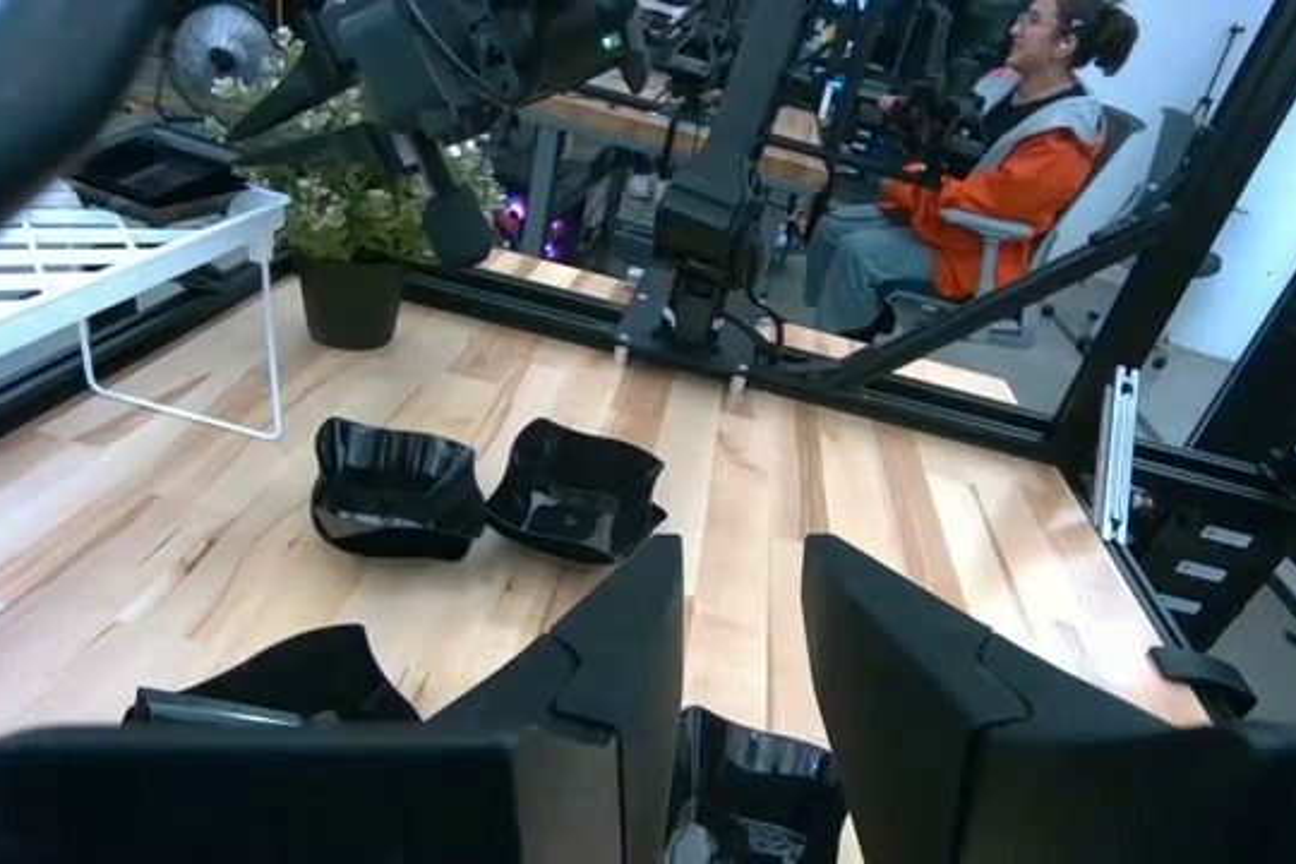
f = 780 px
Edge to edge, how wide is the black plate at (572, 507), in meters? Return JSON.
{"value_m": 0.091}
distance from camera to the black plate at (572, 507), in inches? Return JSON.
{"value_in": 18.0}
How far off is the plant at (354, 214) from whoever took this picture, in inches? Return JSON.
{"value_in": 19.5}
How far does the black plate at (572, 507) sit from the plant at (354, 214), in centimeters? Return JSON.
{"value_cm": 23.8}
